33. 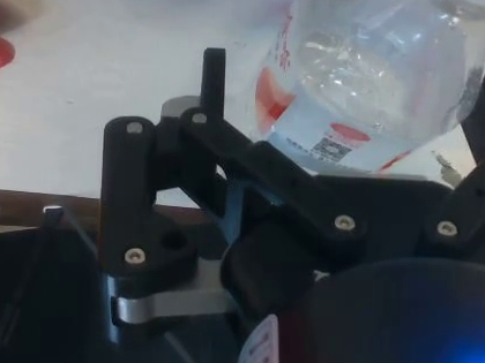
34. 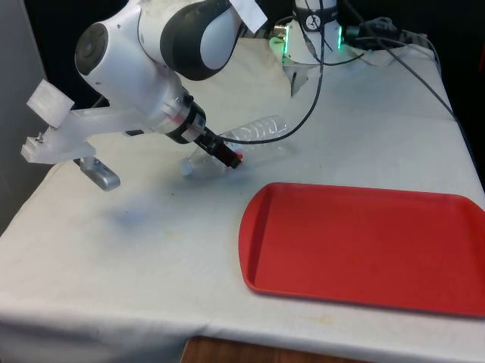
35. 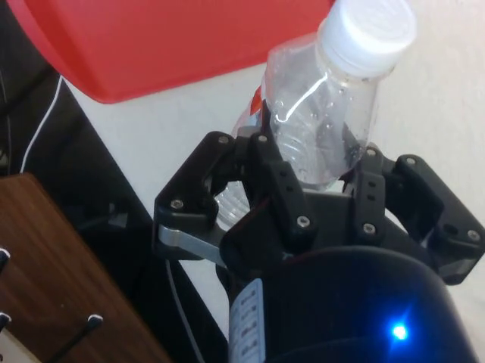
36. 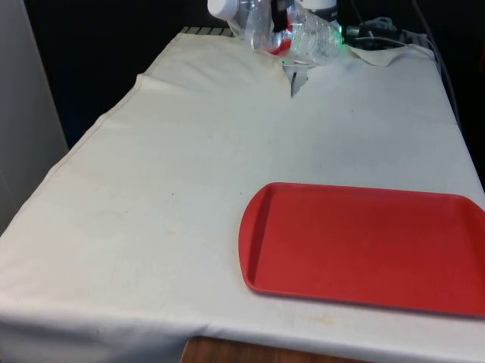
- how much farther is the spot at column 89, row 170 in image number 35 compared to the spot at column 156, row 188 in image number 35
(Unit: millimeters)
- 1016 millimetres.
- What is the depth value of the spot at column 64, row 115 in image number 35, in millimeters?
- 1602 millimetres.
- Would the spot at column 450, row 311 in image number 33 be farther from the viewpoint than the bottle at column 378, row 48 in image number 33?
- No.
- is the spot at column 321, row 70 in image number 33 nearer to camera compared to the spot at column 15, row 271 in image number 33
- Yes.
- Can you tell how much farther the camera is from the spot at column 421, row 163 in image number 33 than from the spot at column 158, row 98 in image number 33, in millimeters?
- 214 millimetres.
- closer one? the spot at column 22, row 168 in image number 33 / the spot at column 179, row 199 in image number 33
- The spot at column 22, row 168 in image number 33.
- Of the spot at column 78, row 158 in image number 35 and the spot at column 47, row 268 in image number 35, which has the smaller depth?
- The spot at column 47, row 268 in image number 35.
